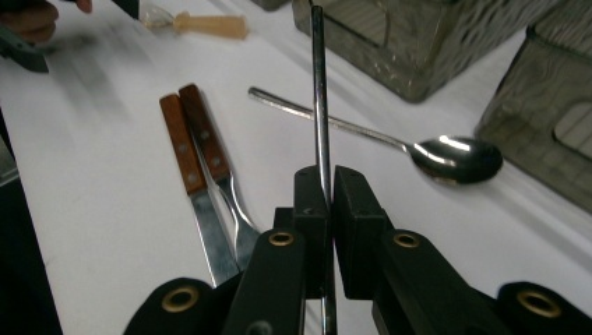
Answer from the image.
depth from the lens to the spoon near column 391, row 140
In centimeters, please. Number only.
20.5
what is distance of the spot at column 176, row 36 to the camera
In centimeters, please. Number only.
31.0
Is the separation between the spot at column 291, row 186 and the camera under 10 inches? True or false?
true
